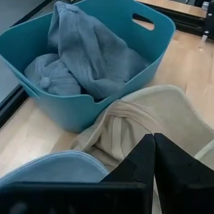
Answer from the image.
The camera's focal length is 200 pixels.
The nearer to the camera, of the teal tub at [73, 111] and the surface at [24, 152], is the teal tub at [73, 111].
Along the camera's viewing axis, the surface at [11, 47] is 0.337 m out.
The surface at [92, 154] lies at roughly 0.321 m from the camera.
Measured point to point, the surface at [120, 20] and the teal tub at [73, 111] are 0.260 m apart.
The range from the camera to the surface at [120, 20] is 0.444 m.
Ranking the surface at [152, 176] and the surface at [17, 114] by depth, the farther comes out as the surface at [17, 114].
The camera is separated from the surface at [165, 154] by 0.078 m.
